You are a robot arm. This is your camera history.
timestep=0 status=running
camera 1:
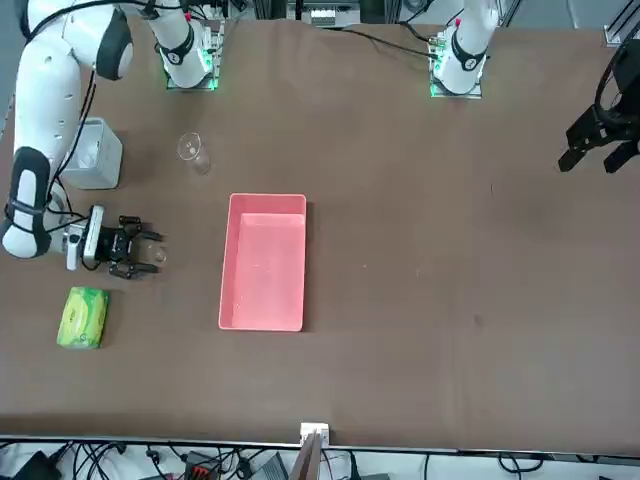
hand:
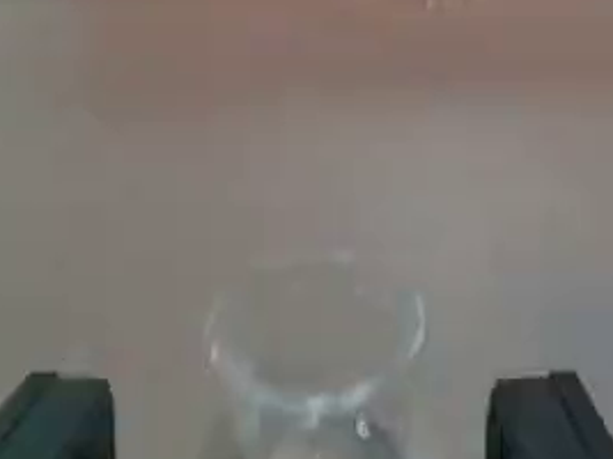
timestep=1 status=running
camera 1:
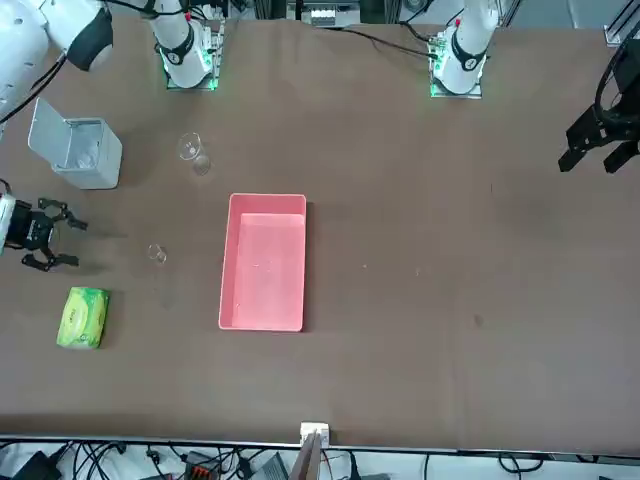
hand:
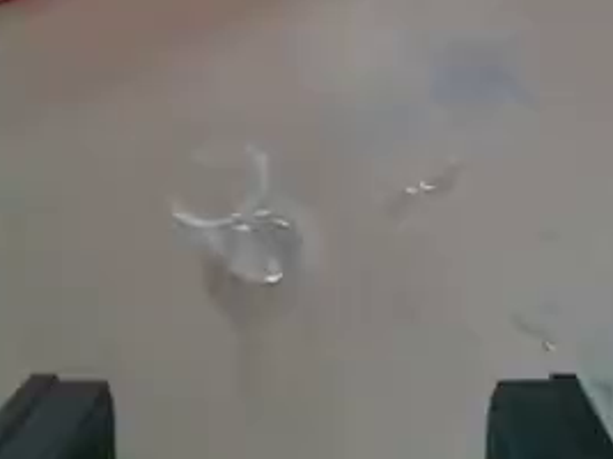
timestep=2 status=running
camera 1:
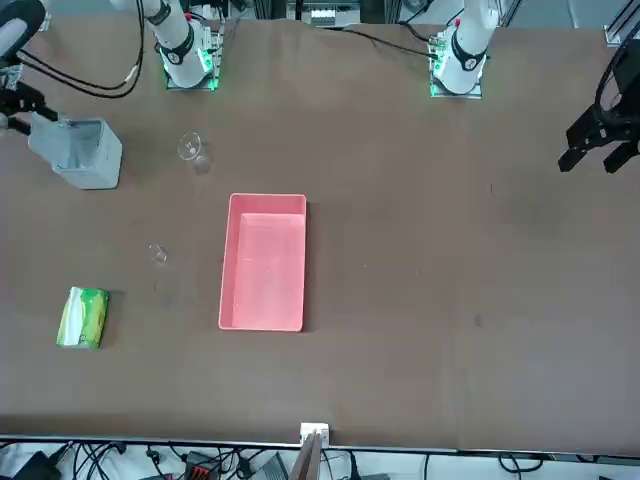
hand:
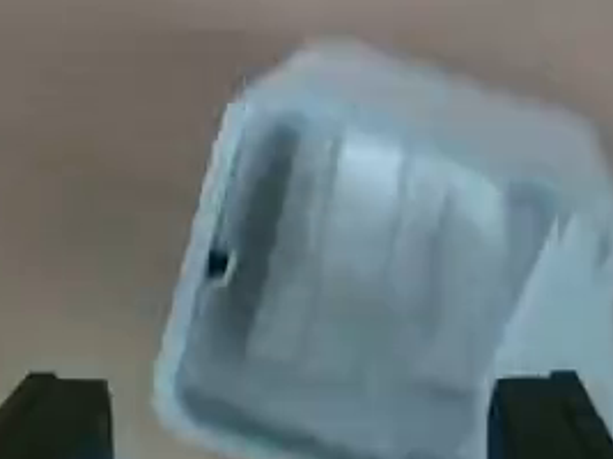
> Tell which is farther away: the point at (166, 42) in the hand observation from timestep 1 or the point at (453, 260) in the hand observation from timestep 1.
I'd go with the point at (166, 42) in the hand observation from timestep 1.
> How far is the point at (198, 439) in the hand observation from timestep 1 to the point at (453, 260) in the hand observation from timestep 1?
11.5 cm or so.
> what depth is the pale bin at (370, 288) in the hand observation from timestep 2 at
39.8 cm from the camera.
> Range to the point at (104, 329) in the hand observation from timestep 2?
Approximately 49.7 cm.
